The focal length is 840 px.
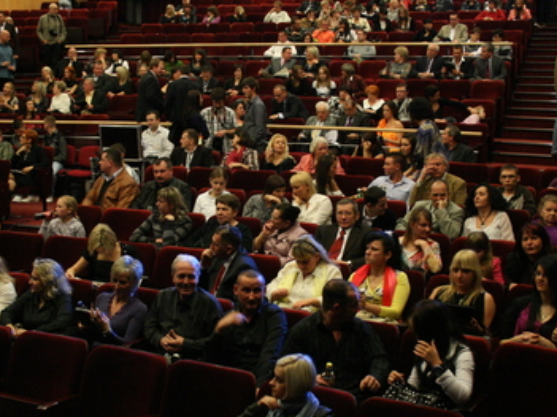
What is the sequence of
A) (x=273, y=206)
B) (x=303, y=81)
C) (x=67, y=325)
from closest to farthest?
1. (x=67, y=325)
2. (x=273, y=206)
3. (x=303, y=81)

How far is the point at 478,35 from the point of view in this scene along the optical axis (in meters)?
10.4

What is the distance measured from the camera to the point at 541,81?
10327mm

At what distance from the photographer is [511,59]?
9677 millimetres

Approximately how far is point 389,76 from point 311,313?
6.09 metres

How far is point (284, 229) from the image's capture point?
4862mm

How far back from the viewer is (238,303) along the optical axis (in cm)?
381

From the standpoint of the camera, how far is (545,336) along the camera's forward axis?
11.7 ft

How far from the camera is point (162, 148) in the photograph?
747 cm

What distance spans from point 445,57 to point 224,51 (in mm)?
3333

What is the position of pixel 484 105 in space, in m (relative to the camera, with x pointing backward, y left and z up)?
(-8.28, -1.99, 0.99)

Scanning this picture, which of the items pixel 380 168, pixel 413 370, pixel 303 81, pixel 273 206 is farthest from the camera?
pixel 303 81

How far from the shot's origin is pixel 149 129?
7.51 metres

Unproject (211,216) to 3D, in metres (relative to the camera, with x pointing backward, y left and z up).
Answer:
(-5.67, 0.45, -0.05)

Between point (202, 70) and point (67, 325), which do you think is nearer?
point (67, 325)

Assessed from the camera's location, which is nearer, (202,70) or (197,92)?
(197,92)

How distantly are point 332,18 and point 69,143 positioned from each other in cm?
438

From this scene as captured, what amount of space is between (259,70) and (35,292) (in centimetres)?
664

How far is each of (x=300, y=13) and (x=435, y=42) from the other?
3.61 m

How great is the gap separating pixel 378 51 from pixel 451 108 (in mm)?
2617

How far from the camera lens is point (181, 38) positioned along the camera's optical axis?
40.1ft

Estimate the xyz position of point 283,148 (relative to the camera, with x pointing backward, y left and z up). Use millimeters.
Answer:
(-6793, -36, 483)

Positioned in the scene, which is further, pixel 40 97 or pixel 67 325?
pixel 40 97
